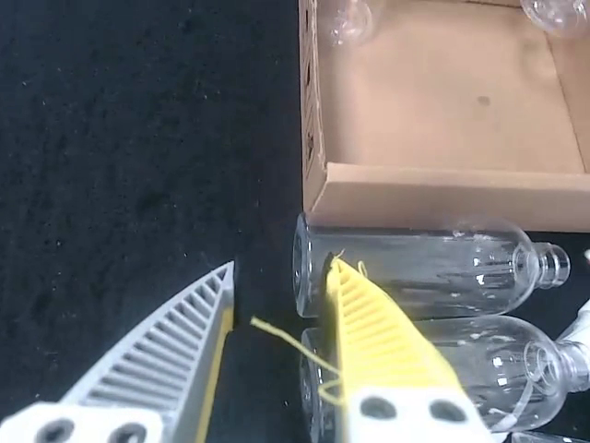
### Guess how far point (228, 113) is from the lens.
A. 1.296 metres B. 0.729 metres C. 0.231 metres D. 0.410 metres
C

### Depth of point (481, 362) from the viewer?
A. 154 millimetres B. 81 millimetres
A

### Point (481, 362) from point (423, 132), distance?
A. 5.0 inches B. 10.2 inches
A

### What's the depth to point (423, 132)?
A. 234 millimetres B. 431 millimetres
A

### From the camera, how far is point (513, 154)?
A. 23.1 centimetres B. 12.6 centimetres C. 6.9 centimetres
A

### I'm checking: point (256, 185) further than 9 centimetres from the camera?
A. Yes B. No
A

